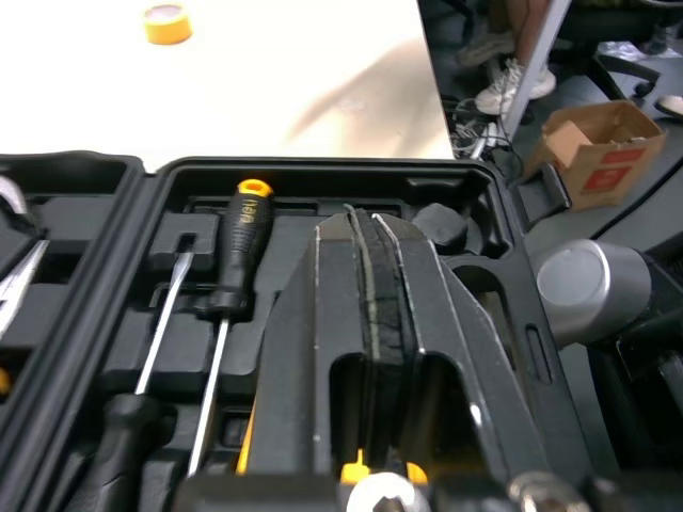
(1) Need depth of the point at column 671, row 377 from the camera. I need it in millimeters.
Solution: 279 millimeters
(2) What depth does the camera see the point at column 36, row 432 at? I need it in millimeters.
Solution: 148 millimeters
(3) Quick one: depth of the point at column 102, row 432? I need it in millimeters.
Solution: 165 millimeters
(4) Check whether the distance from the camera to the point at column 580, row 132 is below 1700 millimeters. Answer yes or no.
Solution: Yes
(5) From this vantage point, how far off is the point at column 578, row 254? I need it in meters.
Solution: 0.377 meters
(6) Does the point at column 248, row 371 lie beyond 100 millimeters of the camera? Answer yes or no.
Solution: Yes
